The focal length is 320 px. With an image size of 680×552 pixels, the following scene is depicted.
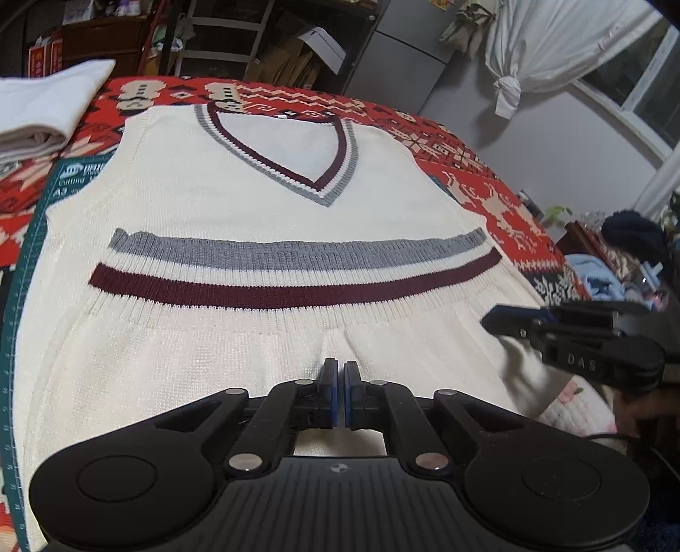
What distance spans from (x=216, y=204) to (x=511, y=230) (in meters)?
0.40

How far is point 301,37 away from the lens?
3.802 feet

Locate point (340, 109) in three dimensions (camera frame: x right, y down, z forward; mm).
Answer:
(0, -303, 452)

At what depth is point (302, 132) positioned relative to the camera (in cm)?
33.4

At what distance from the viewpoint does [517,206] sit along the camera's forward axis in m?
0.50

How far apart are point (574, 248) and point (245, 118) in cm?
89.6

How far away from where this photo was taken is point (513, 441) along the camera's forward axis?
0.06 m

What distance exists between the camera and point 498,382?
206 millimetres

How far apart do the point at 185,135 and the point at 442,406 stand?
306mm

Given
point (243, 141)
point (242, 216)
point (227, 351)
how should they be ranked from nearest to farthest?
1. point (227, 351)
2. point (242, 216)
3. point (243, 141)

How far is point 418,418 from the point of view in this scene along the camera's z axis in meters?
0.08

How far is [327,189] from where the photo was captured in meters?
0.27

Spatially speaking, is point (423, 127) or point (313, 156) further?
point (423, 127)

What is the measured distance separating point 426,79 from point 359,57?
42.7 centimetres

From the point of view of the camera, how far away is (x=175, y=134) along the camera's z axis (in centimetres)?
24.4

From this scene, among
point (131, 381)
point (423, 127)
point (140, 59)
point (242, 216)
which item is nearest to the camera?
point (131, 381)

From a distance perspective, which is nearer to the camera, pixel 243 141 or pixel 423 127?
pixel 243 141

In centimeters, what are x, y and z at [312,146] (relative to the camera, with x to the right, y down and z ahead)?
(-3.0, -16.3, 31.9)

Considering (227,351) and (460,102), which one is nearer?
(227,351)

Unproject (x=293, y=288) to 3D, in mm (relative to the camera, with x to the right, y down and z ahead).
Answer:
(-27, -5, 184)

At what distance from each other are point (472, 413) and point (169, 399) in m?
0.12

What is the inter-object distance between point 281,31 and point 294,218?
1699 mm

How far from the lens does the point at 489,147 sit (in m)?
1.33
